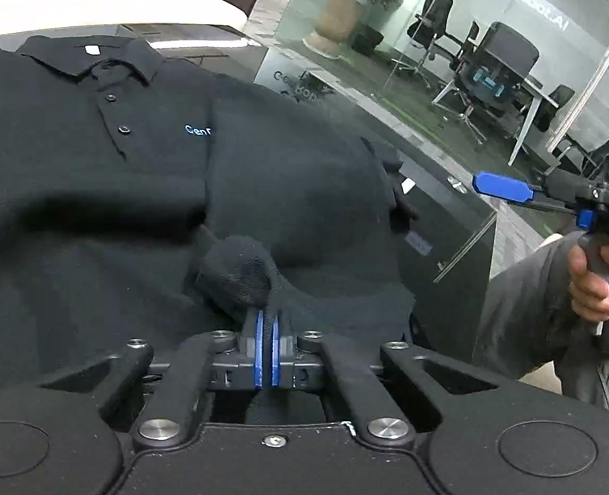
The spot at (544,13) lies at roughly 174 cm from the camera.
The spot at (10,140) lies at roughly 22 cm from the camera.
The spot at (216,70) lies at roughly 47 cm from the camera.
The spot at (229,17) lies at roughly 101 cm from the camera.
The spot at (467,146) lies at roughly 260 cm from the camera.
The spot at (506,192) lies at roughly 31 cm from the camera.
